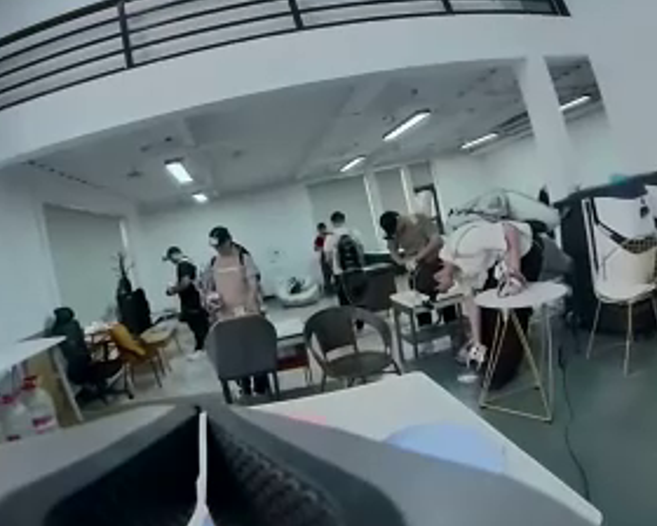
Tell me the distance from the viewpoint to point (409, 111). 16.5 ft
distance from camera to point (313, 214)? 21.0 ft
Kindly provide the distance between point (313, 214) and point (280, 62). 12.7 ft
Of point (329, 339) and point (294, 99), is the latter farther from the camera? yep
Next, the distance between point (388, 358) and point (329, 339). 1.3 ft
